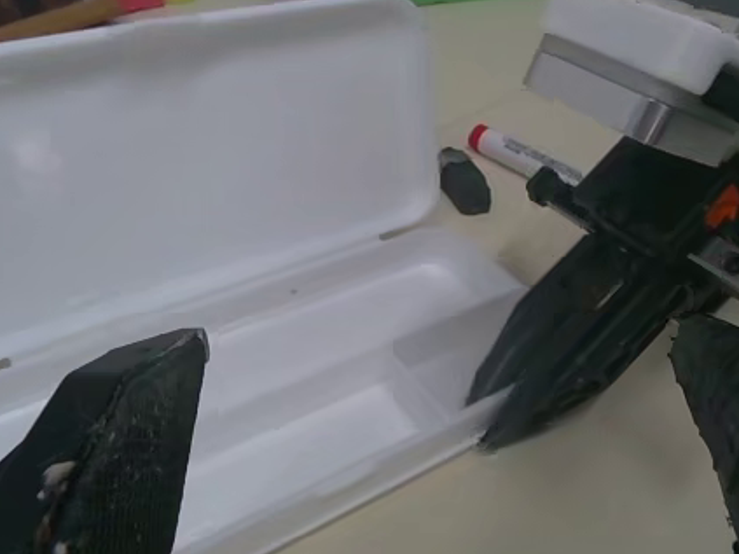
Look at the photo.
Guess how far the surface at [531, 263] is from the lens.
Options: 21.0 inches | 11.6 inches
11.6 inches
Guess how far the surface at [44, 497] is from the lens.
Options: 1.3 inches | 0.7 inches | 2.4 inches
2.4 inches
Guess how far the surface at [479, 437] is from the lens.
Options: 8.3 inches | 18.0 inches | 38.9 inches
8.3 inches
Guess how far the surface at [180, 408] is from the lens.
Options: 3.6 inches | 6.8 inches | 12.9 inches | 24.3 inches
3.6 inches
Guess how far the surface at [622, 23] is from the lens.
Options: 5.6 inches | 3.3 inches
5.6 inches
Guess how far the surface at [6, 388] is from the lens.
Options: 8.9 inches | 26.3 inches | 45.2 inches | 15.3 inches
8.9 inches
